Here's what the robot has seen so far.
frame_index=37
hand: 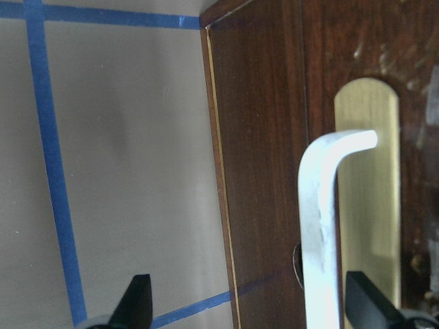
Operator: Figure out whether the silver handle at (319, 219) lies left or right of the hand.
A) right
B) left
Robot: A
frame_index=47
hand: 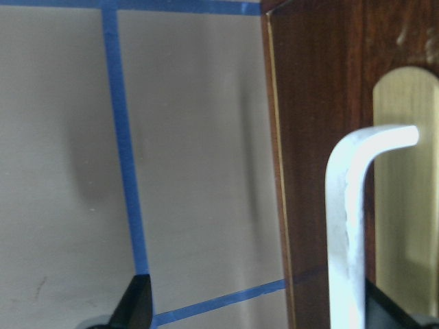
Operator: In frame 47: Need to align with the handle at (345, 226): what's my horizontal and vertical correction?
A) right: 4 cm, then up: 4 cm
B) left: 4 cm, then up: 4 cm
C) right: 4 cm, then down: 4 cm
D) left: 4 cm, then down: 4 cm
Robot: A
